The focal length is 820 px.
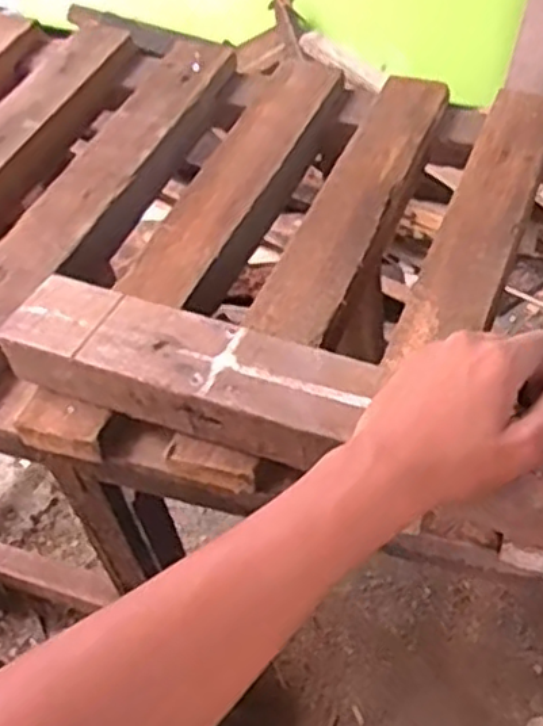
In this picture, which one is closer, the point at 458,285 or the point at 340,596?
the point at 458,285

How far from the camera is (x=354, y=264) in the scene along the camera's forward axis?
60.7 cm

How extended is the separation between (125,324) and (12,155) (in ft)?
0.972

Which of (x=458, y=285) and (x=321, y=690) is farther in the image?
(x=321, y=690)

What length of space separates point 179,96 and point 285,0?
74.5cm

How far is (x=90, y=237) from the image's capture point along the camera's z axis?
669 millimetres

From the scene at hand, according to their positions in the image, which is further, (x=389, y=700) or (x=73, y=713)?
(x=389, y=700)

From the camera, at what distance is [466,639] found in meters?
0.839

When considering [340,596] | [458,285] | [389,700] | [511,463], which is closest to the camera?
[511,463]

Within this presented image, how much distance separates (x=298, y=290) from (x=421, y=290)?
0.087 m

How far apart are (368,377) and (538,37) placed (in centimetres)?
98.4

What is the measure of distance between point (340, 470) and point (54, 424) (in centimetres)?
22.6

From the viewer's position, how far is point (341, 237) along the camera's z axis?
628 millimetres

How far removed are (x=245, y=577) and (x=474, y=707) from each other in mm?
555

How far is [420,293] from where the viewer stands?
22.75 inches

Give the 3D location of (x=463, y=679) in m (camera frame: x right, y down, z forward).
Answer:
(0.202, 0.335, 0.809)

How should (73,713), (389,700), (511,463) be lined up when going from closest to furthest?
(73,713) < (511,463) < (389,700)

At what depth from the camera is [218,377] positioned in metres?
0.487

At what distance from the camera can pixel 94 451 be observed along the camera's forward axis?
53.3 centimetres

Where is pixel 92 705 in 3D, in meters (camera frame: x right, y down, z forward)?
(-0.065, 0.128, 0.304)

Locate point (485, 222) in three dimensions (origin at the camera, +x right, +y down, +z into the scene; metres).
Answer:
(0.168, -0.107, 0.632)

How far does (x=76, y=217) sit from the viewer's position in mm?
679

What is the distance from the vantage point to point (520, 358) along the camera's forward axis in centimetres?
39.7
